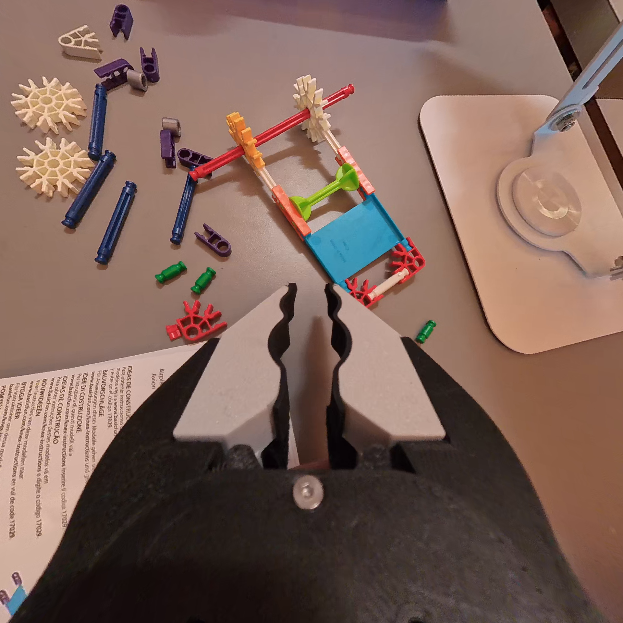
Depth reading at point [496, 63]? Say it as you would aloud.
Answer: Twenty-six centimetres.
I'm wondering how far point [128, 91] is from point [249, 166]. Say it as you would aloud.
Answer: Ten centimetres.
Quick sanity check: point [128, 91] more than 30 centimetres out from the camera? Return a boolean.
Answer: False
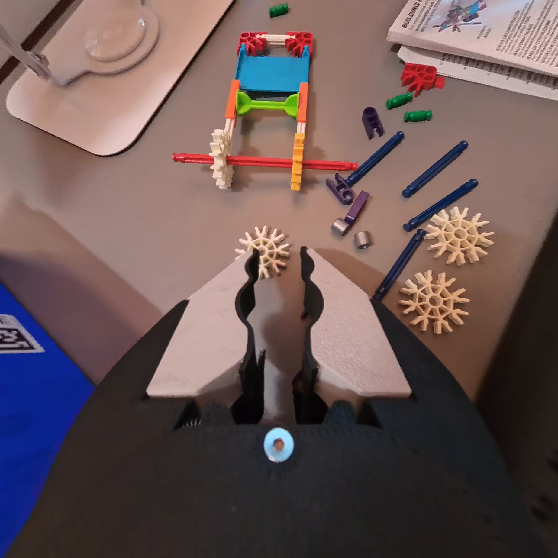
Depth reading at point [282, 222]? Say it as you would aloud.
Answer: Eighteen centimetres.
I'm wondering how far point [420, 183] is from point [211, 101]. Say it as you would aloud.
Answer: Nineteen centimetres.
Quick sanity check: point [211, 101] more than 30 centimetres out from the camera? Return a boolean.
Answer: False
